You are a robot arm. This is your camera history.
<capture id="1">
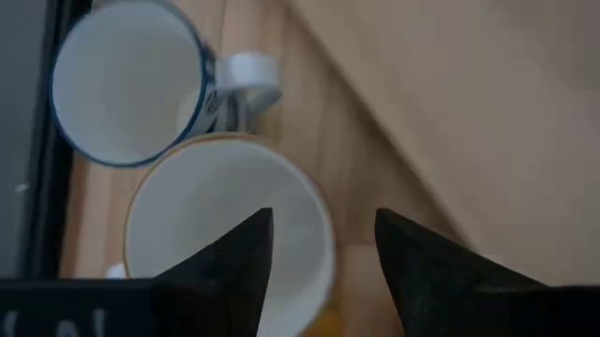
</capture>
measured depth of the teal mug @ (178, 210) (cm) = 12.5
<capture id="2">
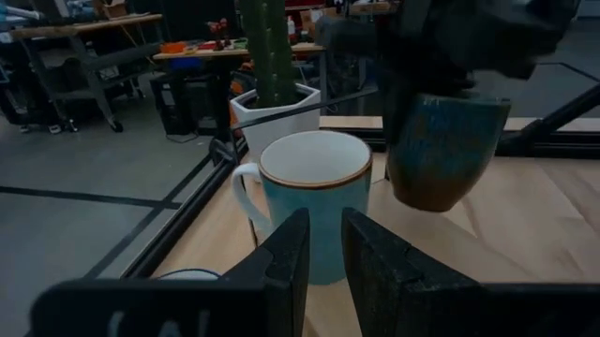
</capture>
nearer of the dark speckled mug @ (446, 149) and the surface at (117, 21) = dark speckled mug @ (446, 149)
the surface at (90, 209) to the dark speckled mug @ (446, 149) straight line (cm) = 227.2
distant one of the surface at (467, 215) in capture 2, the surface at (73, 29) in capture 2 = surface at (73, 29) in capture 2
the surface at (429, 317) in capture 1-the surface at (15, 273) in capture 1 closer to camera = surface at (429, 317) in capture 1
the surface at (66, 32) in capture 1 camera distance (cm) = 25.2
